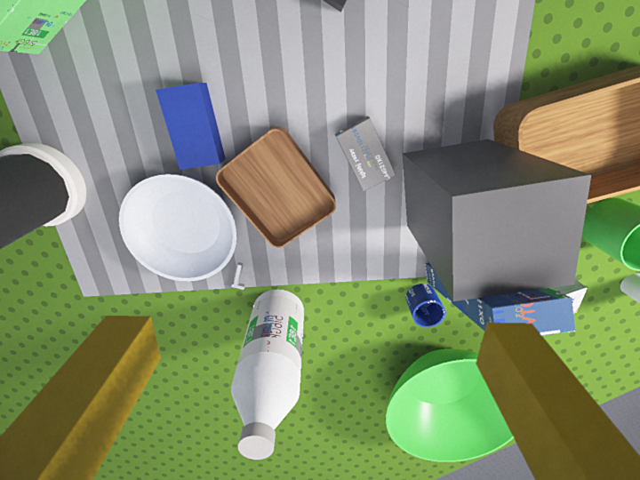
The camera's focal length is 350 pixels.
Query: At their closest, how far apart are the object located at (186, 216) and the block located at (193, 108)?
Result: 6 mm
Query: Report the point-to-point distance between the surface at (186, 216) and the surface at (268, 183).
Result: 106 mm
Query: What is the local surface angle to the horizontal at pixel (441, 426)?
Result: 54°
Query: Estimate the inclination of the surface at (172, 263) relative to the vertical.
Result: 43°
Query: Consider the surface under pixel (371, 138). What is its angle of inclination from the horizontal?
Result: 0°
